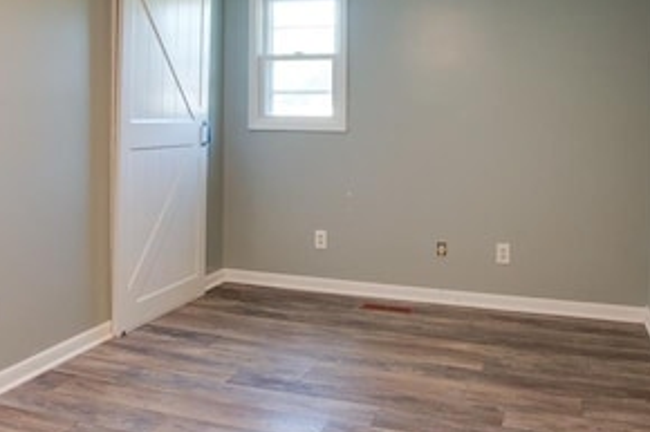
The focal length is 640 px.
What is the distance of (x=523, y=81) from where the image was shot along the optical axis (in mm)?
3941

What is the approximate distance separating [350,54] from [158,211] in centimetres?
163

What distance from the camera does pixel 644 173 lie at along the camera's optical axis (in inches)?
151

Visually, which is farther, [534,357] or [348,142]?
[348,142]

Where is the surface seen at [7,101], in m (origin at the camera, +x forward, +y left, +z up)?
(2.81, 1.40, 0.52)

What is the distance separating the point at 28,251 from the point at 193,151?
4.53 feet

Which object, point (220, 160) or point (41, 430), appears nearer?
point (41, 430)

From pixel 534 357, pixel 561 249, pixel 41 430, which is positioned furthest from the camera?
pixel 561 249

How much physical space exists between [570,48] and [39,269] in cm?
323

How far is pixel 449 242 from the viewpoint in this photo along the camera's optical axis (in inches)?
168

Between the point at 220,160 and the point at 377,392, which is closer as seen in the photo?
the point at 377,392

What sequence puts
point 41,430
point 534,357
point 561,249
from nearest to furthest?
point 41,430
point 534,357
point 561,249

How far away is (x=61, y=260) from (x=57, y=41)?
3.54 ft

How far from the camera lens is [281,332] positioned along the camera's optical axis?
3.78 metres

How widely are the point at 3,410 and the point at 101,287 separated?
0.86 meters

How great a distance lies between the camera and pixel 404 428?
8.82 feet

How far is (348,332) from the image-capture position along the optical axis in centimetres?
379

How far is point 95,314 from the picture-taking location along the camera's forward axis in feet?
11.6

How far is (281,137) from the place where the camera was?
178 inches

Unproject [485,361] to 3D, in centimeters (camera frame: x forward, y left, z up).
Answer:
(336, -81, -71)

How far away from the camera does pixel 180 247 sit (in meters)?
4.17

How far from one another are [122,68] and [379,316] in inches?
83.2

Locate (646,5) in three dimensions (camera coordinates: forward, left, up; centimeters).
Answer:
(365, -193, 127)
